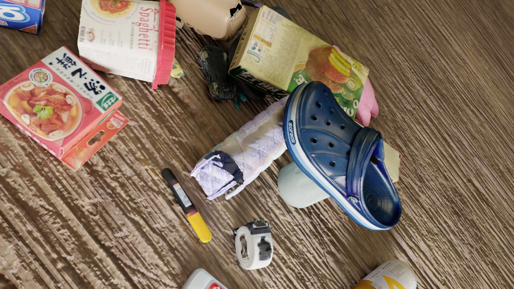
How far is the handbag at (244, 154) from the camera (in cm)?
56.6
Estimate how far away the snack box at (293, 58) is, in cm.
64.3
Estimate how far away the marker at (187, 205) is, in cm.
53.6
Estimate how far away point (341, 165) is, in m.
0.472
